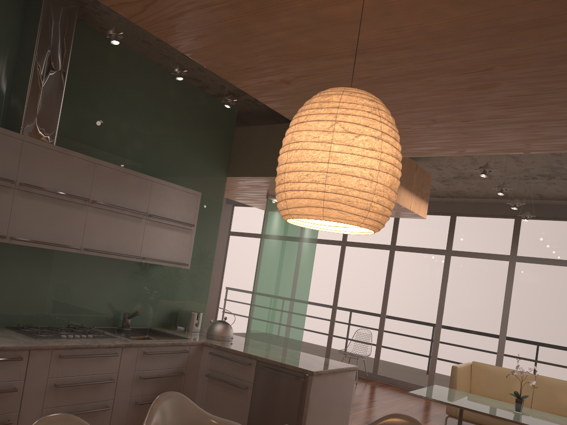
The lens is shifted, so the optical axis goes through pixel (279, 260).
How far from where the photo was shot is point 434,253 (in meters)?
8.51

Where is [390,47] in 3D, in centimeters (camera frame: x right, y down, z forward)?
(56, -106, 245)

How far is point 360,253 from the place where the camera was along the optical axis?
30.7ft

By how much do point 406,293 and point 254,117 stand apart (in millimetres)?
4541

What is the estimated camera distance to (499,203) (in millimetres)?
8000

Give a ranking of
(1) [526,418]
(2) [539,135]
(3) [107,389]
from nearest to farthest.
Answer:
(2) [539,135]
(3) [107,389]
(1) [526,418]

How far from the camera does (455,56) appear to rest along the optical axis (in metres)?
2.44

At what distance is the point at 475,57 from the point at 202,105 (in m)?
3.30

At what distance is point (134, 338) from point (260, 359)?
1.37m

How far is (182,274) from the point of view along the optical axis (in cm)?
513

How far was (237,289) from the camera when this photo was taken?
1102 centimetres

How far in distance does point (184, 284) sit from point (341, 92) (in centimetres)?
392

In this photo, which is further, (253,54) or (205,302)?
(205,302)

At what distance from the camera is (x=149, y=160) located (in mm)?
4656

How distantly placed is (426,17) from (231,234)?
9.37 m

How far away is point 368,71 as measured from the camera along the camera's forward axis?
2.74 metres

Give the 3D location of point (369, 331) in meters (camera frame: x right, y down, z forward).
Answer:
(1.65, 1.32, 9.05)

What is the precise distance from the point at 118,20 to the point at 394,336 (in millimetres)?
6759

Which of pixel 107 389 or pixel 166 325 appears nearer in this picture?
pixel 107 389

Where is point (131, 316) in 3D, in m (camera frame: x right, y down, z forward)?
(-1.36, 0.52, 4.48)

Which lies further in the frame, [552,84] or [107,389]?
[107,389]

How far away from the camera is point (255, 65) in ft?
9.47

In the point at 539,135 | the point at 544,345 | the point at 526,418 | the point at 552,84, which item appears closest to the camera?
the point at 552,84
